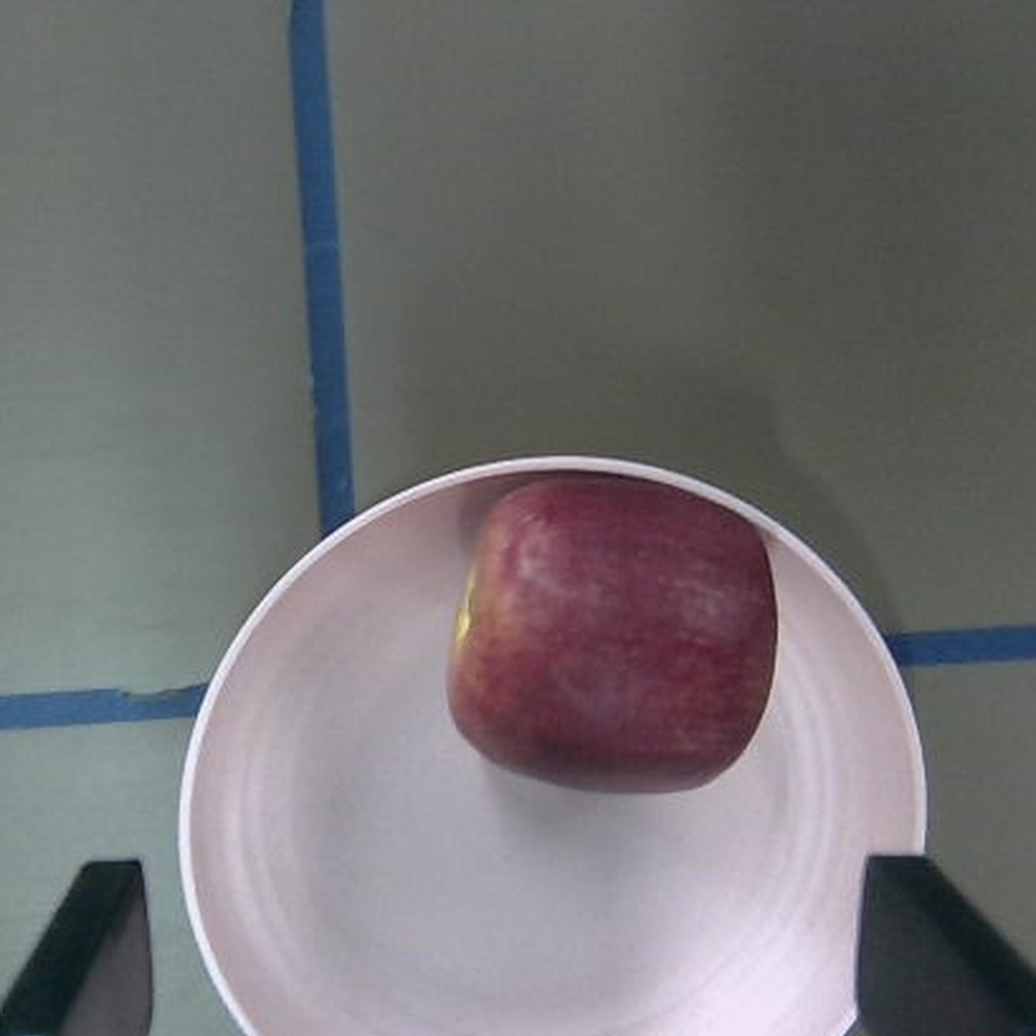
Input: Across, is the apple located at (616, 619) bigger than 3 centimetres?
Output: Yes
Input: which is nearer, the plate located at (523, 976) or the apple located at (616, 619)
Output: apple
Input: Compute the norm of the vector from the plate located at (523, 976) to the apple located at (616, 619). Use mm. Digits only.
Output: 140
